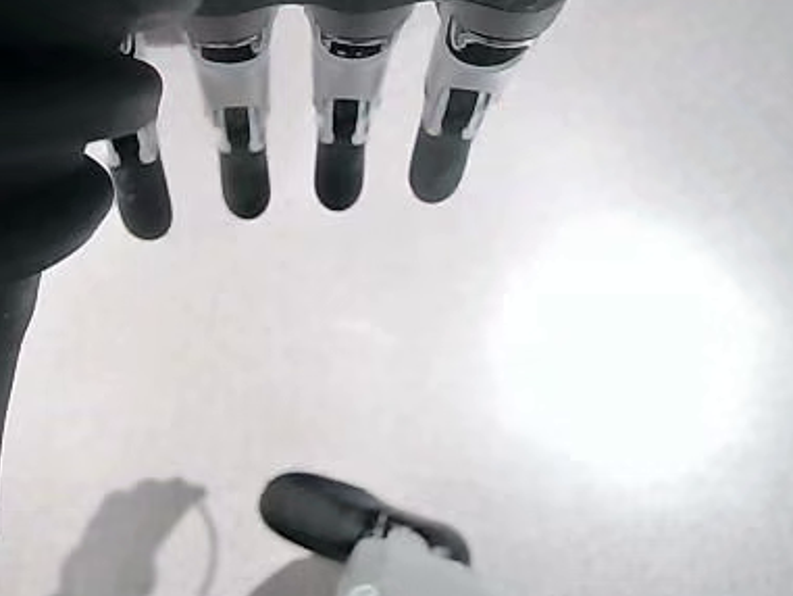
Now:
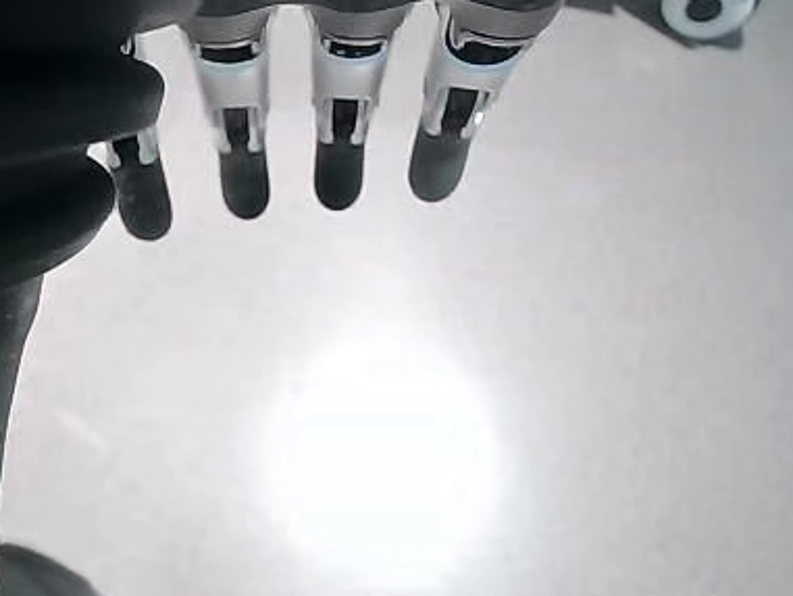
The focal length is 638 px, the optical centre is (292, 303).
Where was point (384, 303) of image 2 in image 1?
[604, 170]
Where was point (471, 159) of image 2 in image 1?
out of view
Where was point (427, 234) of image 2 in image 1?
[631, 83]
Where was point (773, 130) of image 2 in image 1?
out of view
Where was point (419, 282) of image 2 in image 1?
[637, 136]
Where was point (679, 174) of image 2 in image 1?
out of view
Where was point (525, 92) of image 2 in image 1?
out of view
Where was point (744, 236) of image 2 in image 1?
out of view
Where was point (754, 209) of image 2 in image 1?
out of view
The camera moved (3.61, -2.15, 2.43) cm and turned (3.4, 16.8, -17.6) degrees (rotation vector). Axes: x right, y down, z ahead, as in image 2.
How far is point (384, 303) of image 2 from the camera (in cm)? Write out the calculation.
Match in image 1: (604, 170)
Lens distortion: small
Corrected for the turn = (604, 170) rotated by (-3.4, -16.8, 17.6) degrees = (414, 283)
Shift in x = 414 - 384 = 30 px
Pixels from centre = 414 - 292 = 122 px
Depth = (focal length × move right - pixels from centre × move ahead) / shift = (638 × 3.61 - 122 × 2.43) / 30 = (2303.18 - 296.46) / 30 = 2006.72 / 30 = 66.9 cm
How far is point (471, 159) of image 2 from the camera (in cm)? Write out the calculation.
Match in image 1: out of view, so can't triangulate
Depth ≈ 71.6 cm
